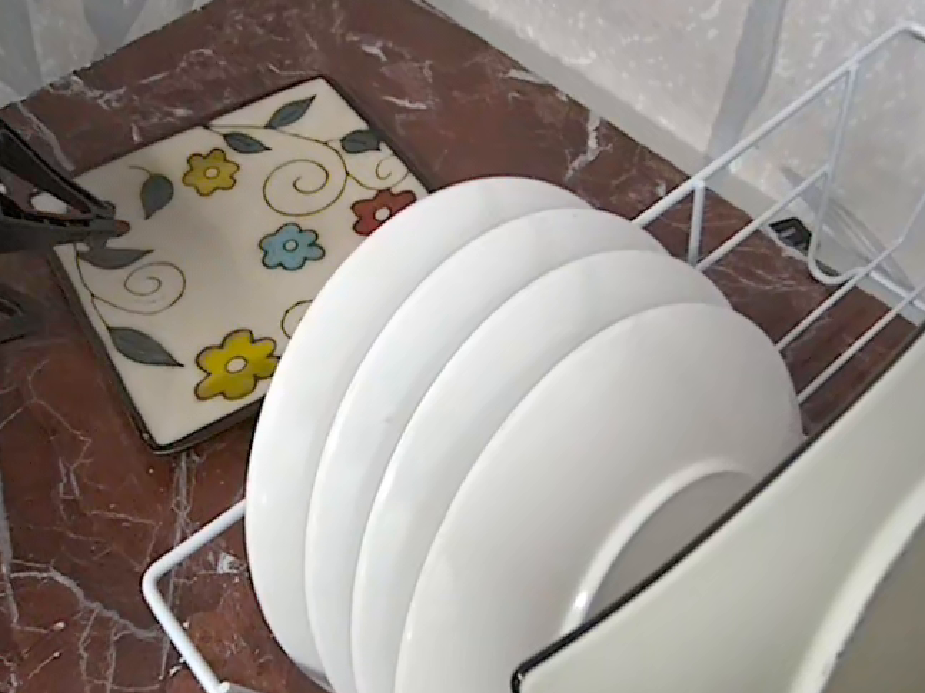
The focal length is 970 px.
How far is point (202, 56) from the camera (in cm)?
68.4
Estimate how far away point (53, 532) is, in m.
0.471
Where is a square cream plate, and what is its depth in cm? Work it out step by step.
Pixel: (258, 197)
Opposite edges: (92, 331), (406, 167)
Size in the image = √((406 - 92)² + (331 - 167)²) = 354 px
Actual size ≈ 20.7 cm
Distance from the camera = focal length × actual size / size in the image = 970 × 20.7 / 354 = 56.7 cm
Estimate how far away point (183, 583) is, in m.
0.452
